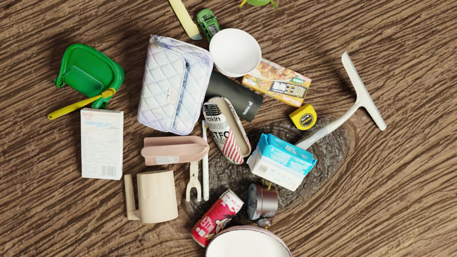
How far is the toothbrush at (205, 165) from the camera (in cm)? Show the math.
Edge pixels: (204, 120), (206, 200)
Real size parallel to the image plane ≈ 18.9 cm
Apparent size = √((206 - 204)² + (200 - 120)²) = 80 px
Focal length ≈ 330 px
Depth = focal length × real size / apparent size = 330 × 18.9 / 80 = 78.0 cm
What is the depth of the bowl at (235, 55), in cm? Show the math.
Edge pixels: (209, 52), (261, 52)
Real size parallel to the image plane ≈ 11.8 cm
Apparent size = 261 - 209 = 52 px
Depth = focal length × real size / apparent size = 330 × 11.8 / 52 = 74.9 cm
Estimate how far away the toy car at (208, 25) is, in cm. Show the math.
Edge pixels: (201, 10), (214, 35)
Real size parallel to the image plane ≈ 6.6 cm
Apparent size = √((214 - 201)² + (35 - 10)²) = 28 px
Depth = focal length × real size / apparent size = 330 × 6.6 / 28 = 77.8 cm
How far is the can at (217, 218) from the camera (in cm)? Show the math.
Edge pixels: (236, 195), (195, 241)
Real size parallel to the image plane ≈ 14.2 cm
Apparent size = √((236 - 195)² + (241 - 195)²) = 62 px
Depth = focal length × real size / apparent size = 330 × 14.2 / 62 = 75.6 cm
